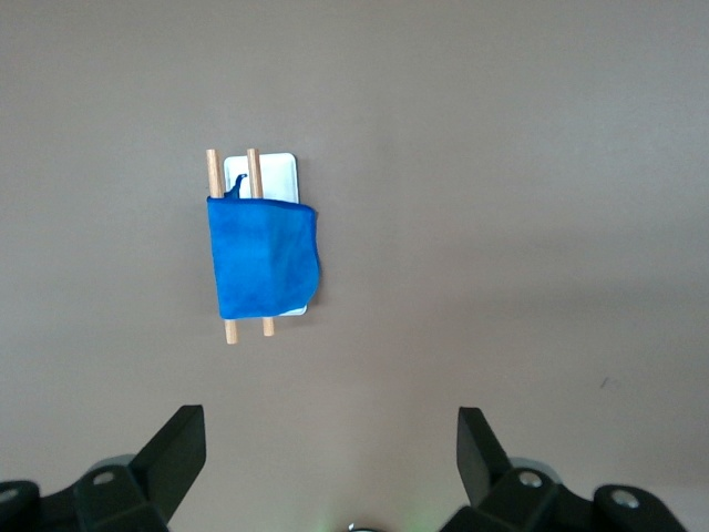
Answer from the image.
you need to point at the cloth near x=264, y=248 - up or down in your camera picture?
Go up to aim at the cloth.
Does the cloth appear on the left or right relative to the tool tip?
I'm going with left.
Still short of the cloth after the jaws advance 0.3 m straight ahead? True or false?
True
